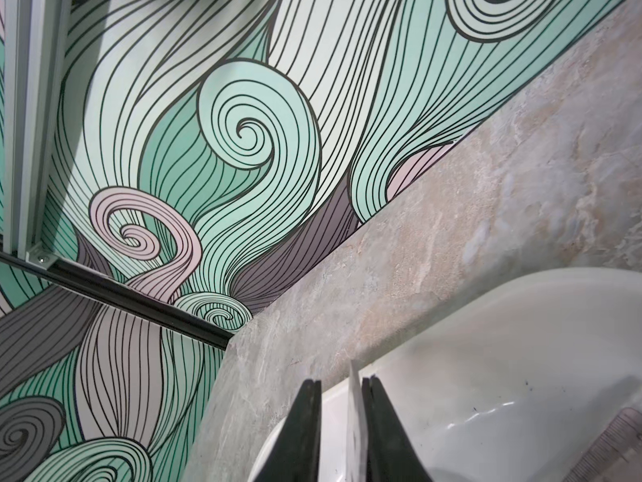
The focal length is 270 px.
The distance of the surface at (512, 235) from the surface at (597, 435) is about 11 centimeters.
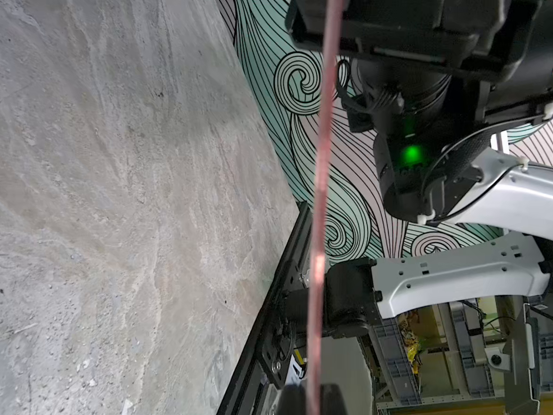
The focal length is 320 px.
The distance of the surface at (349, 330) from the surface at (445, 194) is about 24 centimeters.
